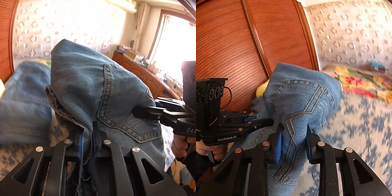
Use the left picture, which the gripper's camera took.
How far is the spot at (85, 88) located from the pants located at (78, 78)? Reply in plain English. I get 1.3cm.
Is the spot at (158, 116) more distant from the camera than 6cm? Yes.
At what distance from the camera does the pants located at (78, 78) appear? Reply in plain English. 9.7cm.
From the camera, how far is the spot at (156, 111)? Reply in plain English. I'd estimate 10.0cm.
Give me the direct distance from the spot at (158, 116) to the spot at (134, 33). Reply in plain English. Roughly 243.8cm in a straight line.
